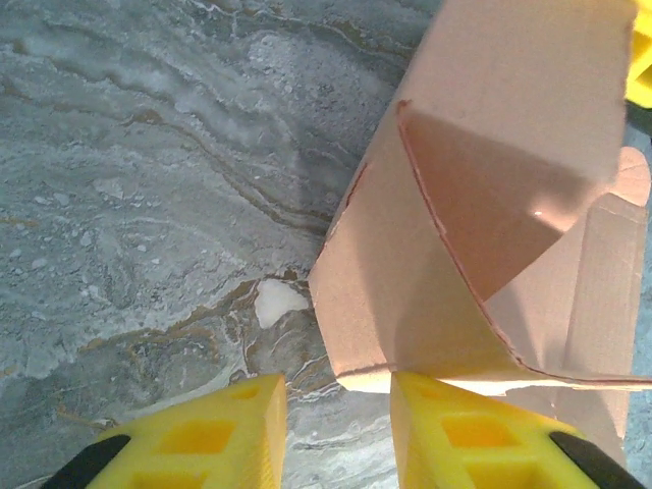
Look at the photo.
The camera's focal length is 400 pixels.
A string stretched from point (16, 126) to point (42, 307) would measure 6.7 centimeters.
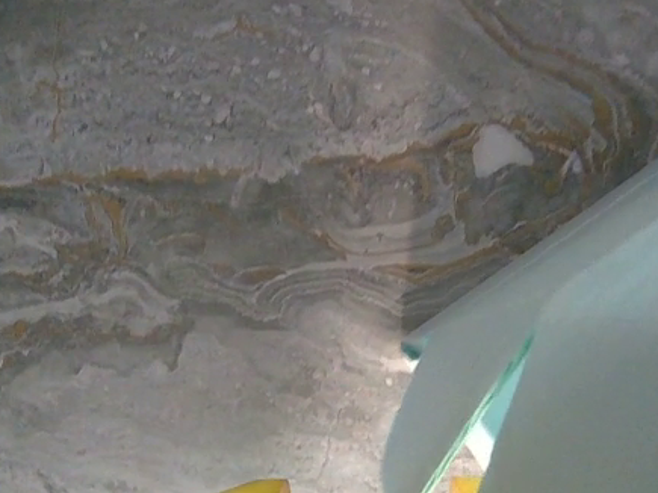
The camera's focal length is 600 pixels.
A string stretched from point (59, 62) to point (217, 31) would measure 5.3 centimeters.
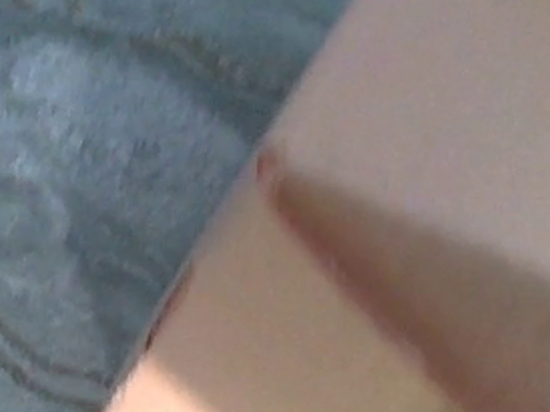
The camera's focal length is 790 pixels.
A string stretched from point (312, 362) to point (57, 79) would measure 15.4 centimeters.
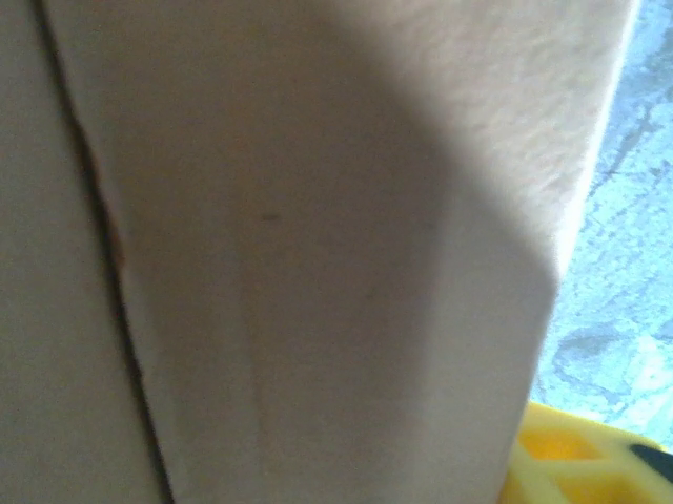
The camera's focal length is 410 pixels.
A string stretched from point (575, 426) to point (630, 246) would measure 9.3 centimeters.
